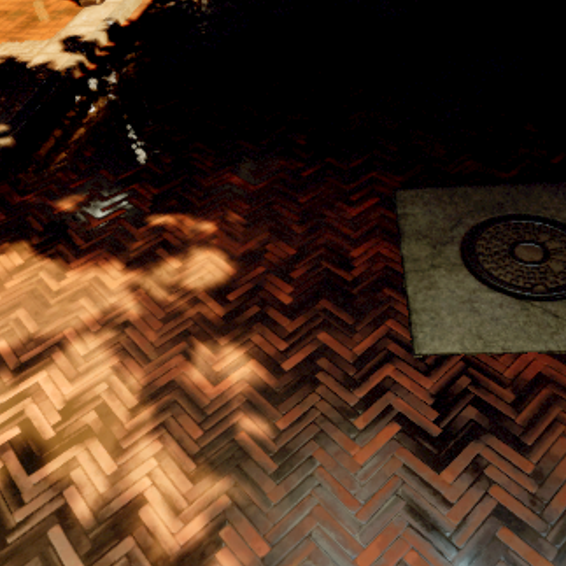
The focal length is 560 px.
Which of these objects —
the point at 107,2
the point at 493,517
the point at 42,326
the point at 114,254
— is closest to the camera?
the point at 493,517

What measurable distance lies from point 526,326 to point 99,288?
135 inches

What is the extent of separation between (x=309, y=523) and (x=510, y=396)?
1.51 metres

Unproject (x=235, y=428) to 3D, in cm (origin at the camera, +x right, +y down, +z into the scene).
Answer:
(-30, 93, 366)

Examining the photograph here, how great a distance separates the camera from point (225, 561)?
307 centimetres

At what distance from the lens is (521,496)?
3103 millimetres

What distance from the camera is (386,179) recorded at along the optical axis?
5.52 metres

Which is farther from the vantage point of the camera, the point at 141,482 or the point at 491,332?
the point at 491,332

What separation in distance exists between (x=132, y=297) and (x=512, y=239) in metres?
3.22

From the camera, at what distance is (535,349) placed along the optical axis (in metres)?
3.80

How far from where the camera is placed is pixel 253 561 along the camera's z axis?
3.05 m

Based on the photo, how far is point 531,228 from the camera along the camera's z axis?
472 centimetres

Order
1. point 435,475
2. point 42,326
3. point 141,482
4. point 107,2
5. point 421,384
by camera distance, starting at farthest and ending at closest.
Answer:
point 107,2 → point 42,326 → point 421,384 → point 141,482 → point 435,475

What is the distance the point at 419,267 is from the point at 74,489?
293 cm

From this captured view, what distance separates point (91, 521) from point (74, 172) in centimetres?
415

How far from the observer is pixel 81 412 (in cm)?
391

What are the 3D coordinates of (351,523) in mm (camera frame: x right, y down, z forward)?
(385, 1324, 3128)

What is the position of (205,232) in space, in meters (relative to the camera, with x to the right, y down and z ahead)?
(-0.70, -0.48, 5.24)

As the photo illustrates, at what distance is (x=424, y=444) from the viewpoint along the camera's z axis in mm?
3409

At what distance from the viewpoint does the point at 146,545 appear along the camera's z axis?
3192 millimetres

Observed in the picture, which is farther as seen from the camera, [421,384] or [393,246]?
[393,246]

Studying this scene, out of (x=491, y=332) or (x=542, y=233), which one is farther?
(x=542, y=233)

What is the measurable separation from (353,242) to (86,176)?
319 centimetres
